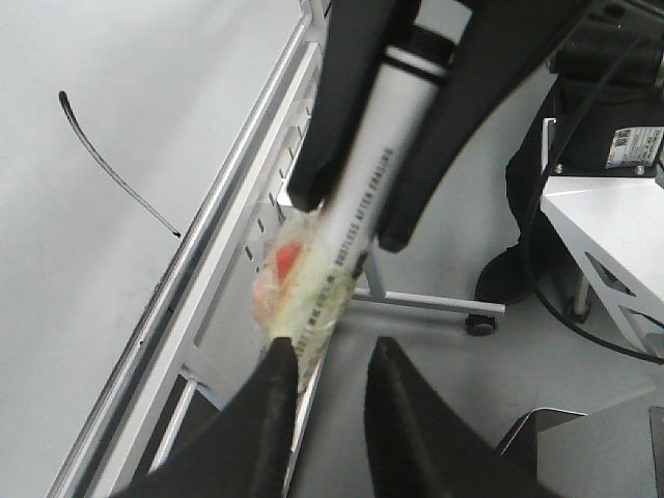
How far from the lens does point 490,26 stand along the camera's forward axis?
0.327ft

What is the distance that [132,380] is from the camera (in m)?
0.388

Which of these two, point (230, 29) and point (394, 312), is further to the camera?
point (394, 312)

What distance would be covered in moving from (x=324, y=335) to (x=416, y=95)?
61mm

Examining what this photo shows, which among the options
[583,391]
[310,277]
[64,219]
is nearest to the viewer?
[310,277]

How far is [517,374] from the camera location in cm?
113.5

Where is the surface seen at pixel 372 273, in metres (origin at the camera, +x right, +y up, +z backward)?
(0.090, -0.101, -1.140)

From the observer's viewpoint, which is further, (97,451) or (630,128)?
(630,128)

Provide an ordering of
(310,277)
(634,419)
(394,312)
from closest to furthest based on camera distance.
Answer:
1. (310,277)
2. (634,419)
3. (394,312)

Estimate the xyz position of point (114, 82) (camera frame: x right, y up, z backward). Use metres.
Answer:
(-0.145, 0.097, -0.344)

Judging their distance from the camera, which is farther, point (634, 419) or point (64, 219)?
point (634, 419)

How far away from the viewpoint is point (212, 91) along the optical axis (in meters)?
0.458

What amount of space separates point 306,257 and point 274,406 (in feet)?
0.138

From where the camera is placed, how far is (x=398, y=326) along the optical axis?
1253 millimetres

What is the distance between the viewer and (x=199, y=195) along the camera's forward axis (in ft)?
1.481

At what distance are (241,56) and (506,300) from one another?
943 millimetres

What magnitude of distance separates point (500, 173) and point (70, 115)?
1370 mm

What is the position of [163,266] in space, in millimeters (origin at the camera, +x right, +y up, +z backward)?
(-136, -30, -411)

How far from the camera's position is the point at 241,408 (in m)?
0.081

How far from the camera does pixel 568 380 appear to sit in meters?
1.109

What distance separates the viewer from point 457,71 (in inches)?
4.00

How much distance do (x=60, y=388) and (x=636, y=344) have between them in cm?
53.0
